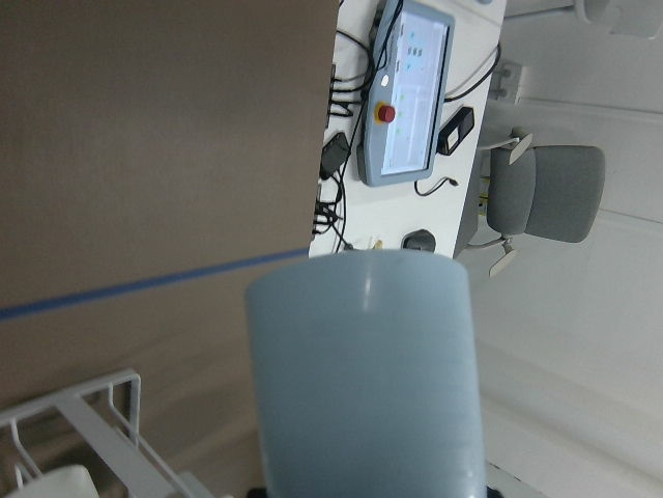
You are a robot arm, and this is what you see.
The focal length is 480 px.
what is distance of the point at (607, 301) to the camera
219.1 cm.
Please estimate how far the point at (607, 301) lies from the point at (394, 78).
190.7 cm.
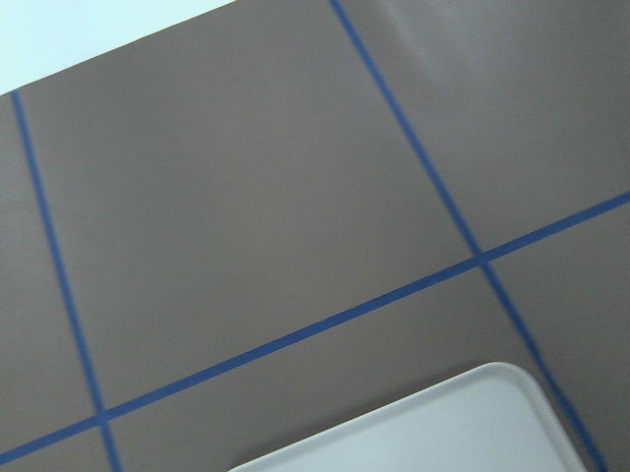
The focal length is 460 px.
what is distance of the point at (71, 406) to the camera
44.1 cm.
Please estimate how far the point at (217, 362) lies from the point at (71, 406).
14.8 cm.
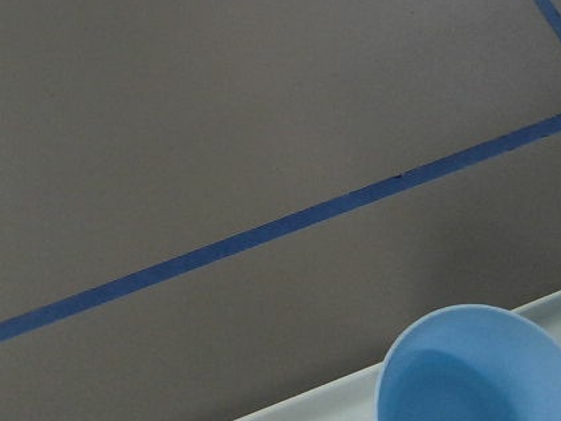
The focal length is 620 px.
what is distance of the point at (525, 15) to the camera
37.6 cm.
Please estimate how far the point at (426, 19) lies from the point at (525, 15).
6.2 cm.
